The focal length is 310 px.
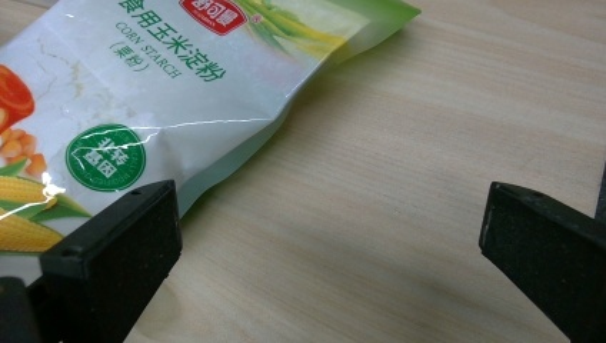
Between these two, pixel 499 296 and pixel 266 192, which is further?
pixel 266 192

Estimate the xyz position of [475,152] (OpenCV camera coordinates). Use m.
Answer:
(0.072, -0.008, 0.129)

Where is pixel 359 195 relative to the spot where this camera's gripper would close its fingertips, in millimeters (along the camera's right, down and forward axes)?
(16, 4, 21)

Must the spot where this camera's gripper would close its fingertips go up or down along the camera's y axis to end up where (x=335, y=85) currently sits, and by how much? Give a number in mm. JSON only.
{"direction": "up", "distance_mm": 49}

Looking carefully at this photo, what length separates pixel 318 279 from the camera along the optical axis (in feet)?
0.41

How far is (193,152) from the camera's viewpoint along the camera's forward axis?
0.12 metres

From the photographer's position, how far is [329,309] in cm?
12.2

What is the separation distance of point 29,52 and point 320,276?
0.507ft

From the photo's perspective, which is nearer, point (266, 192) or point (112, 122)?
point (112, 122)

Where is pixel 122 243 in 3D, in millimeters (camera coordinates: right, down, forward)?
(-37, 15, 63)

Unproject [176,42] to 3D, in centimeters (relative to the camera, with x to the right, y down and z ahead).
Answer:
(-5.7, -5.8, 14.0)

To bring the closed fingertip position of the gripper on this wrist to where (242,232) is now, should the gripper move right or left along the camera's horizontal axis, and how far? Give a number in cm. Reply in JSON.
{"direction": "left", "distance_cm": 3.6}

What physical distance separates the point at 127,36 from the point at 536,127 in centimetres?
18.0

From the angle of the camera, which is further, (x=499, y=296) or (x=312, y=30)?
(x=312, y=30)

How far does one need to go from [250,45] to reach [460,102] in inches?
3.81

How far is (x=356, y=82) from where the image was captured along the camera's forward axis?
0.495 ft

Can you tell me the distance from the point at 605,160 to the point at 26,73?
0.23 meters

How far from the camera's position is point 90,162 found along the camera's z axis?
110 millimetres

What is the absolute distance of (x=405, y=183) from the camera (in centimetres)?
13.1

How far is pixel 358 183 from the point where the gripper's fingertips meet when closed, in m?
0.03

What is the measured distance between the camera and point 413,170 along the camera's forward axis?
0.433 feet

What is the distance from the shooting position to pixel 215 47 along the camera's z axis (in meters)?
0.14

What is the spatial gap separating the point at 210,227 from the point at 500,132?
0.13 m

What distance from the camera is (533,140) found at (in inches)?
4.96

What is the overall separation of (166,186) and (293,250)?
2.61 inches
